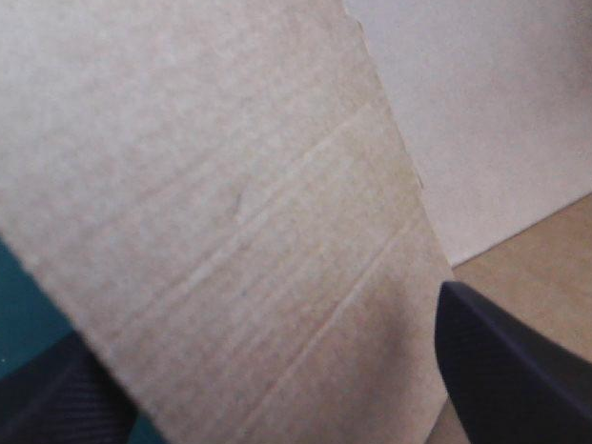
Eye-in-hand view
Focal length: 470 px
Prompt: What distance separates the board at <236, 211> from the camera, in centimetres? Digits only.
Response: 9.6

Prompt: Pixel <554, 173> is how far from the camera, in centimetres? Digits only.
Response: 21.1

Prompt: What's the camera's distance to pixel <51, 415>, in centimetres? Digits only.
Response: 7.4

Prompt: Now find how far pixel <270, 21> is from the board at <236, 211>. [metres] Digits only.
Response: 0.045

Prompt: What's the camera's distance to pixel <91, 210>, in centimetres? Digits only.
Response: 7.6

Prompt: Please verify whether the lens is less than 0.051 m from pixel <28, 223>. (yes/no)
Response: No.

